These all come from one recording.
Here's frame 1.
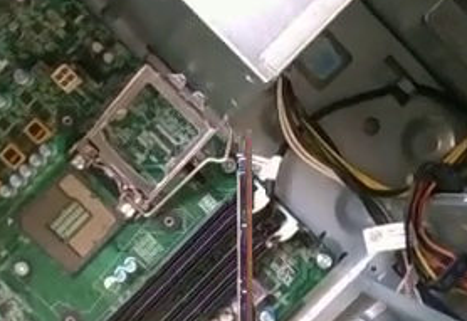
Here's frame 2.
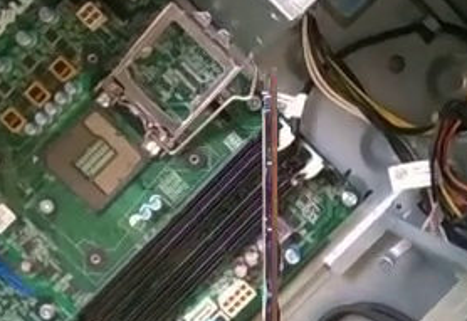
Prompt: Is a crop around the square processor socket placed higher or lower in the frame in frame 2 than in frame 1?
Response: higher

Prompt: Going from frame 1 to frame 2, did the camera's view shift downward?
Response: yes

